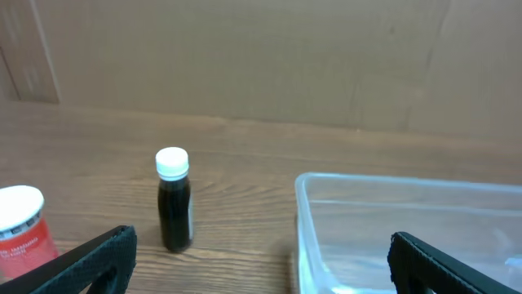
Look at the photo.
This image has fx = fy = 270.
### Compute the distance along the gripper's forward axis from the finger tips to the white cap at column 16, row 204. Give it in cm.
About 4.9 centimeters

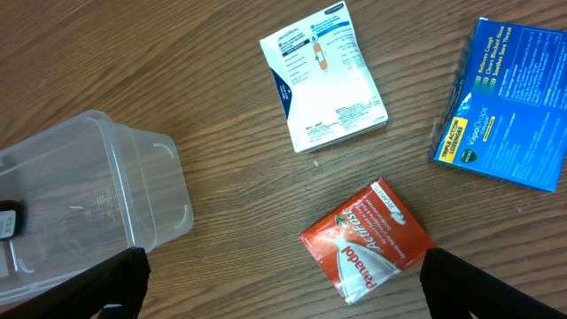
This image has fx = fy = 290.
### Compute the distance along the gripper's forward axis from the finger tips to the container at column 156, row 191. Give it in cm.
About 14.4 centimeters

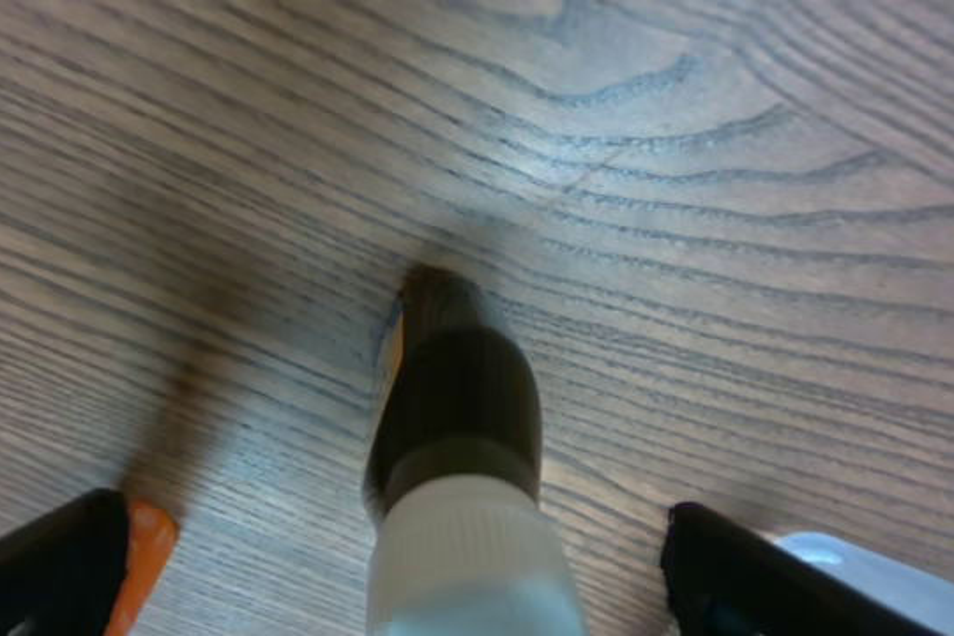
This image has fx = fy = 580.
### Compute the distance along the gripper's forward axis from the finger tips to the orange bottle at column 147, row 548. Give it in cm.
About 6.2 centimeters

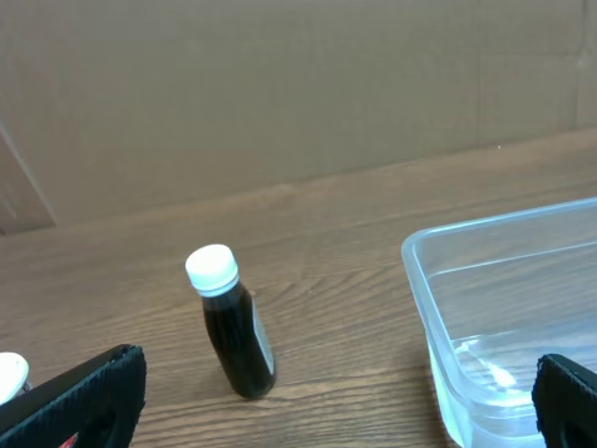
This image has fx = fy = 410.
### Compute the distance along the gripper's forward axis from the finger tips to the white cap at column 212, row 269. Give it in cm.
About 14.2 centimeters

